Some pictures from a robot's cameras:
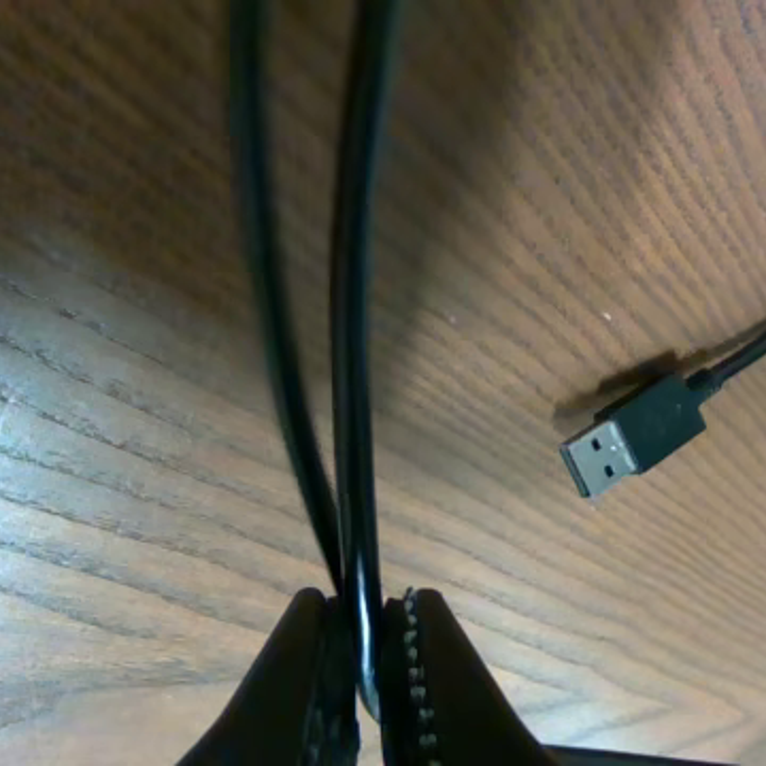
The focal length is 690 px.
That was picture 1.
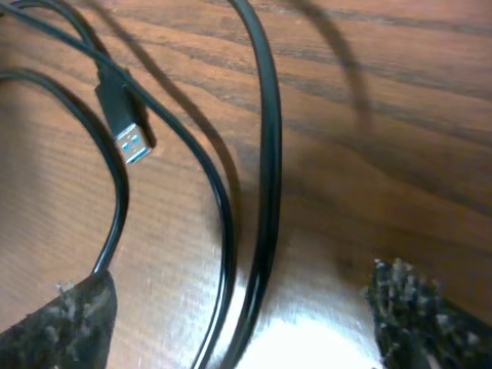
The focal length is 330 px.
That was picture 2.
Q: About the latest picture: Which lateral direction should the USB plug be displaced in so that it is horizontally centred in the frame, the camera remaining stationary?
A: right
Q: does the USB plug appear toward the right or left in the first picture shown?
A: right
